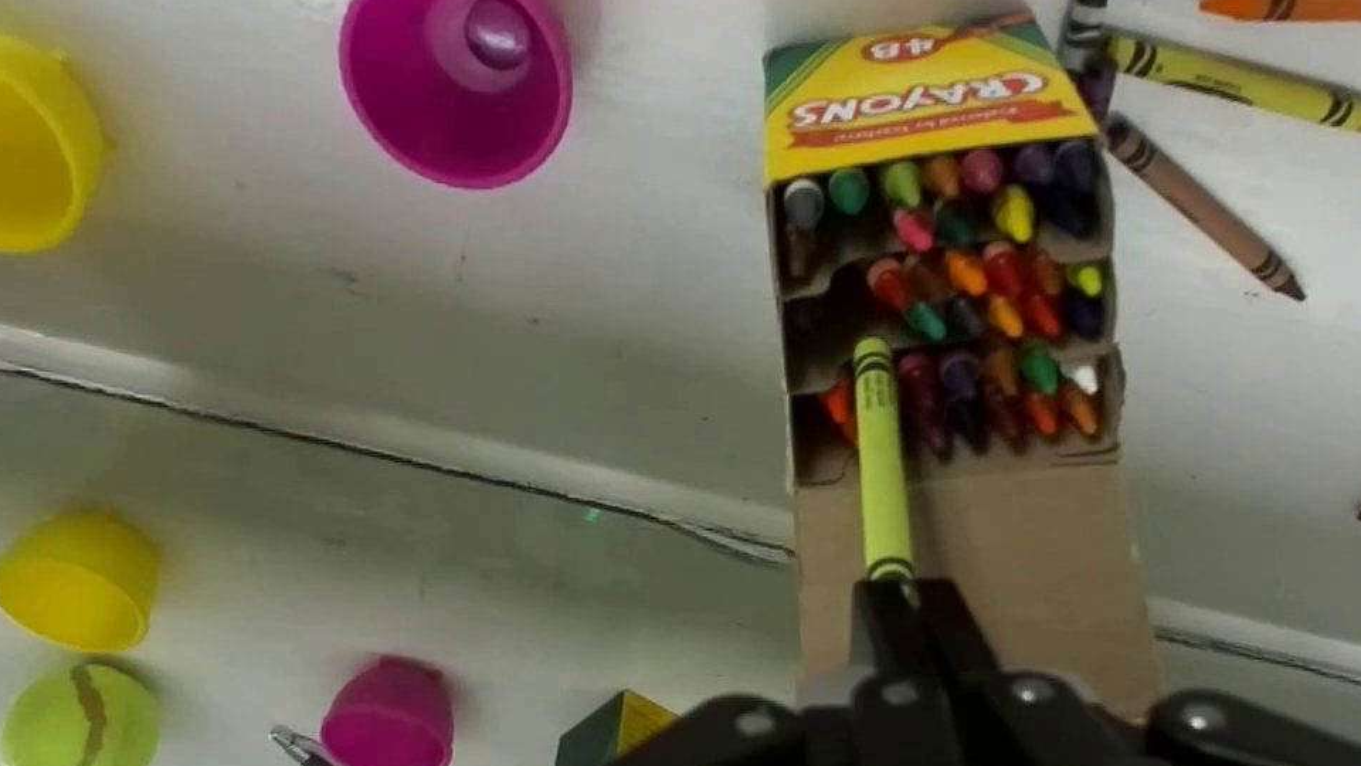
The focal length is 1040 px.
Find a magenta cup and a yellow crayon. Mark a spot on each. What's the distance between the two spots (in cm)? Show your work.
Magenta cup: pixel (386, 728), depth ≈ 46.1 cm
Yellow crayon: pixel (1187, 68), depth ≈ 28.6 cm
Difference across the image ≈ 35.2 cm
Depth difference = 46.1 - 28.6 = 17.5 cm
Distance = √(difference across the image² + depth difference²) = √(35.2² + 17.5²) = 39.3 cm
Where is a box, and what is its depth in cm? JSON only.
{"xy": [916, 94], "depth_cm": 24.9}
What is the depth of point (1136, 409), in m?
0.372
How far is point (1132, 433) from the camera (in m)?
0.379
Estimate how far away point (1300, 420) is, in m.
0.373
